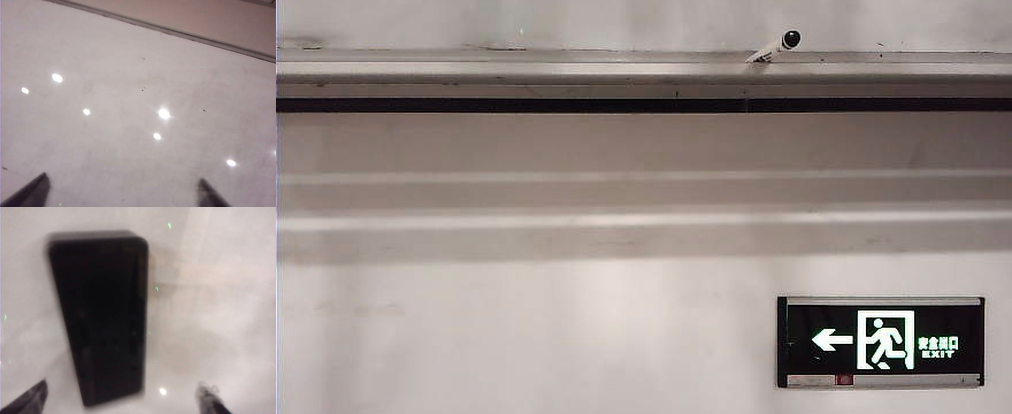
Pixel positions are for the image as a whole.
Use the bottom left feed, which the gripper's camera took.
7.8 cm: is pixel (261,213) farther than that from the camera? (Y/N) Y
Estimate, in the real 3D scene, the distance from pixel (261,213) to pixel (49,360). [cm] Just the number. 20.5
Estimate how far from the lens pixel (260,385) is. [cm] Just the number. 30.9
